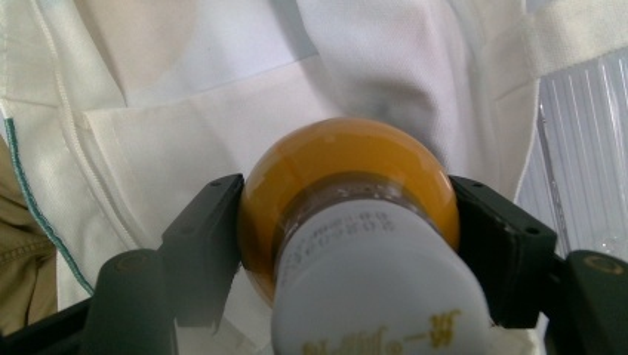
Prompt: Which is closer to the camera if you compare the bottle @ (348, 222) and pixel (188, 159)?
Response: the bottle @ (348, 222)

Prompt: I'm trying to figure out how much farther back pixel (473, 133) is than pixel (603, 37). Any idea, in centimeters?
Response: 4.8cm

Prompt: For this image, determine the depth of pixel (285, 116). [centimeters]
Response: 20.2cm

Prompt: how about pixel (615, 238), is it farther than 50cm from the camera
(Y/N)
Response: N

